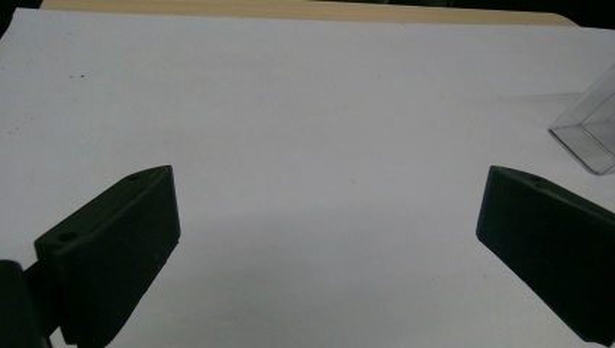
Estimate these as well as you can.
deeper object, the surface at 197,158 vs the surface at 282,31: surface at 282,31
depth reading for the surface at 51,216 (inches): 6.5
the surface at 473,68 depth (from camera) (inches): 13.9
